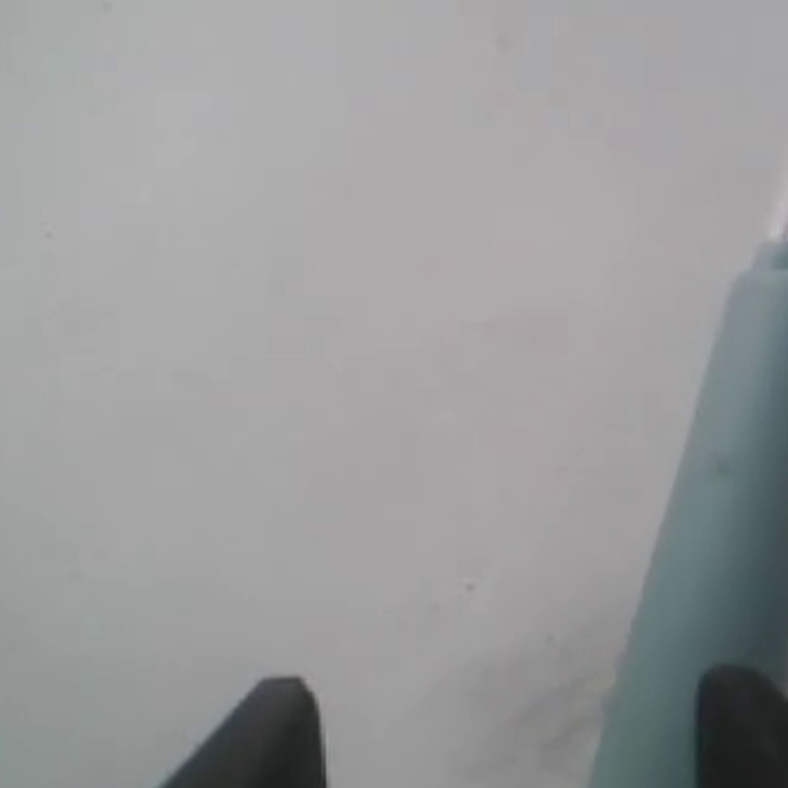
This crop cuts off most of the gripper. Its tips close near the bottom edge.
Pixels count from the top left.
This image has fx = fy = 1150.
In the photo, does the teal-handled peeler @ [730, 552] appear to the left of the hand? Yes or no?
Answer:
No.
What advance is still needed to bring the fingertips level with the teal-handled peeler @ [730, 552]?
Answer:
Close to 34 mm.
